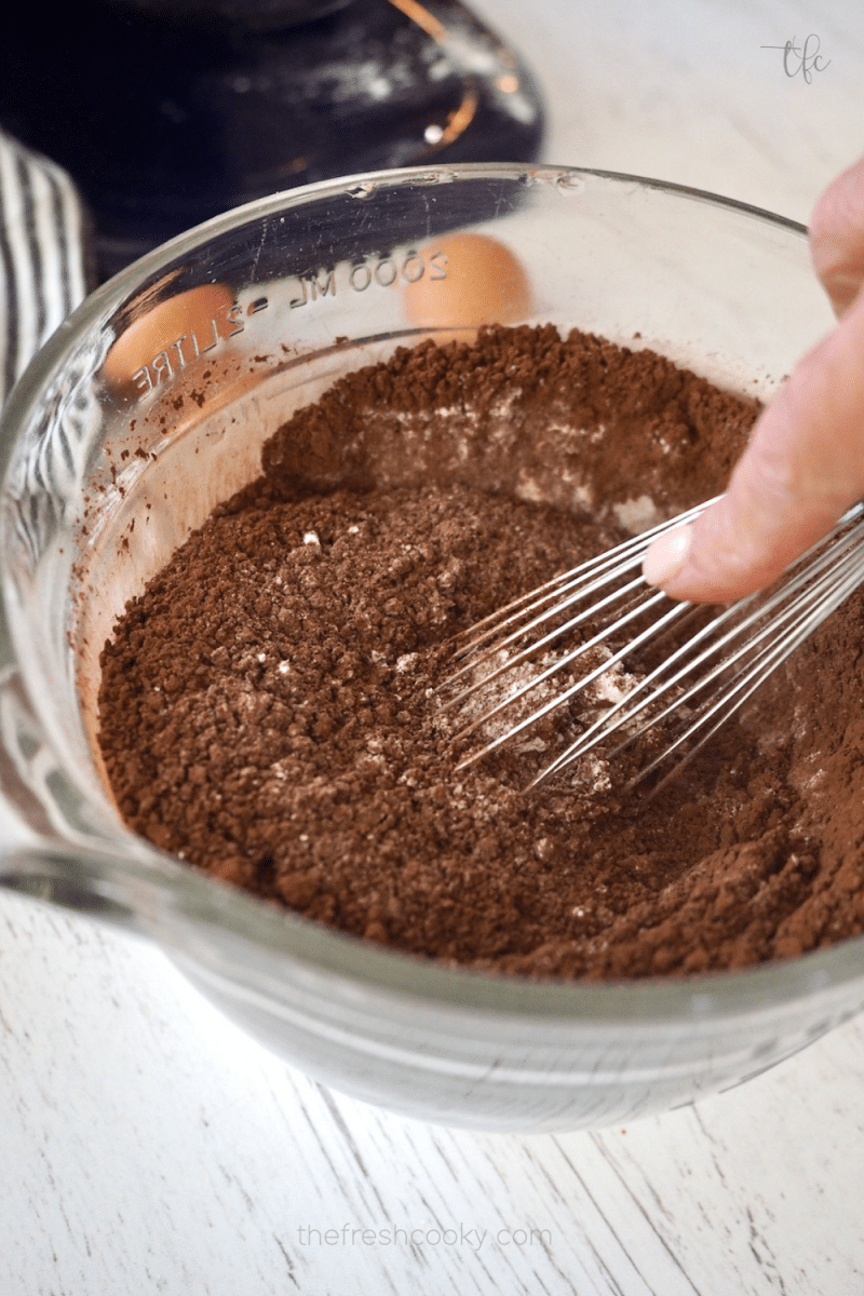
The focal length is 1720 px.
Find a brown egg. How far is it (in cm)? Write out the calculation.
Pixel: (169, 336)
Edges: (105, 380), (232, 293)
Size in the image = √((232 - 105)² + (380 - 293)²) = 154 px
True size ≈ 5.4 cm
Distance from the camera = focal length × true size / size in the image = 1720 × 5.4 / 154 = 60.3 cm
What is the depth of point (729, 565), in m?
0.51
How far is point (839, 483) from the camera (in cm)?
47.2
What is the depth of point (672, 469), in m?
0.65
